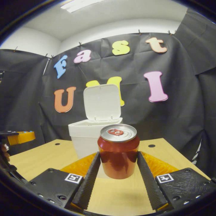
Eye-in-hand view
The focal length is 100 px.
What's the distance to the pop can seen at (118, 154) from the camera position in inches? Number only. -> 4
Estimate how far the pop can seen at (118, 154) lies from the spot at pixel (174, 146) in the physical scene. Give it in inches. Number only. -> 35
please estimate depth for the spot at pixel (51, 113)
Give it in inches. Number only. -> 41
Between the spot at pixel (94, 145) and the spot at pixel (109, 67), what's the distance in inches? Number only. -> 34
